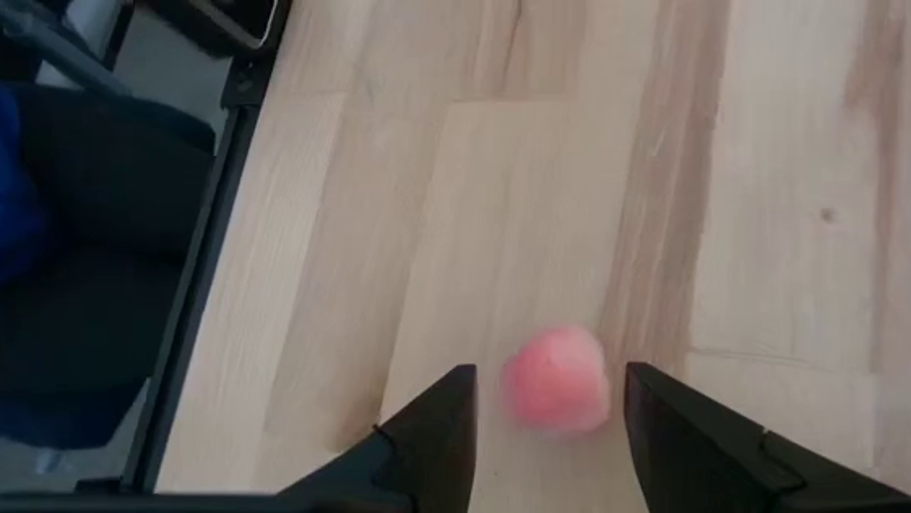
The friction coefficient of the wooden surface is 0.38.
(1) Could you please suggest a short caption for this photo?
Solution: Robot gripper above a wooden table
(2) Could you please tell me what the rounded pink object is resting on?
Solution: The wooden tabletop
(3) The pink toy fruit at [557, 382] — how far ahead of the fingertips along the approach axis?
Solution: 2.9 centimeters
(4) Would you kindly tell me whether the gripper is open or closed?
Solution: The gripper is open.
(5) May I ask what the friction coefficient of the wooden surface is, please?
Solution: 0.38
